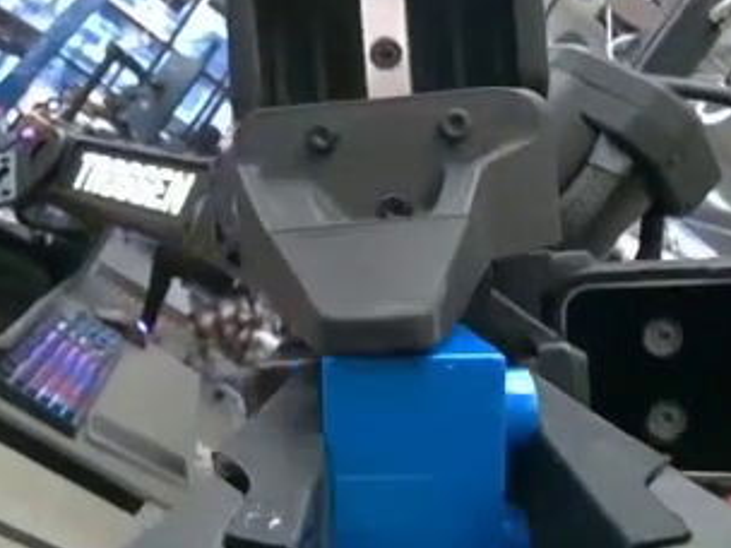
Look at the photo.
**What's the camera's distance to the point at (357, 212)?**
The camera is 0.147 metres from the point at (357, 212).

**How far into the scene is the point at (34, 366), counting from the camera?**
About 1.110 metres from the camera.

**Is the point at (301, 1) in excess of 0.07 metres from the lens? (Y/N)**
Y

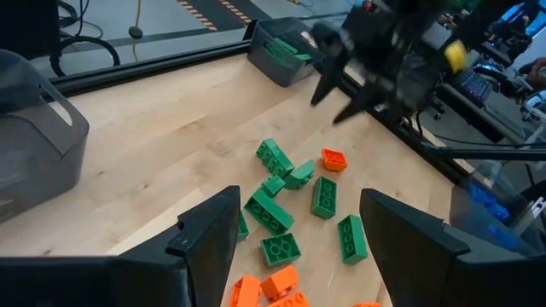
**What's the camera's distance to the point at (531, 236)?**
The camera is 0.555 metres from the point at (531, 236).

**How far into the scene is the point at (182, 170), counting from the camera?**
About 0.377 metres from the camera.

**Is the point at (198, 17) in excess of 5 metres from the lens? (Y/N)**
N

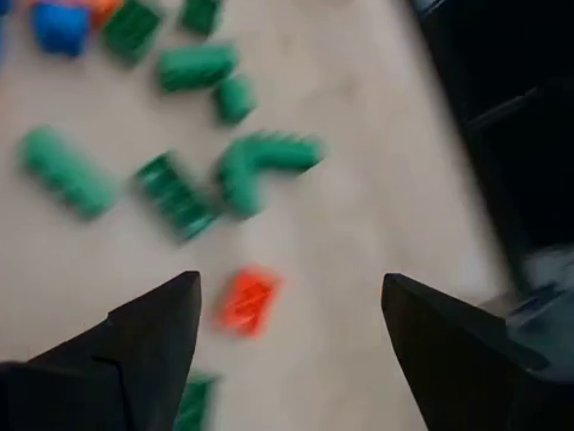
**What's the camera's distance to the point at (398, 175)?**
The camera is 0.419 metres from the point at (398, 175).

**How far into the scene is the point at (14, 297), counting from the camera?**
About 0.234 metres from the camera.

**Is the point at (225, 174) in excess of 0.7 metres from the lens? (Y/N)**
N

